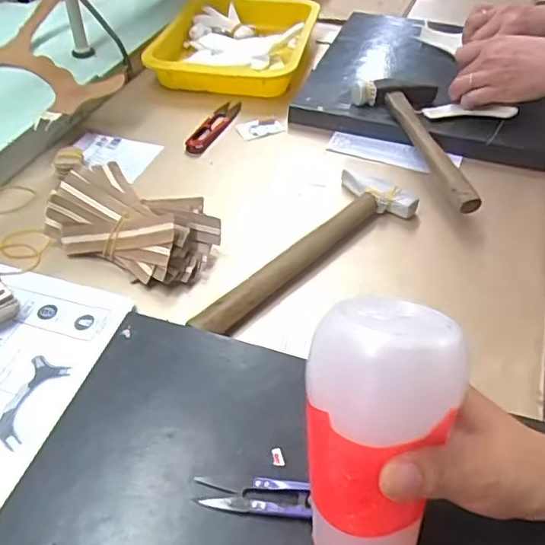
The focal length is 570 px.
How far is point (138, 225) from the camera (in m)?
0.473
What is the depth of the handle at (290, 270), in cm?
48.7
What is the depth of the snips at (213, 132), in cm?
66.2
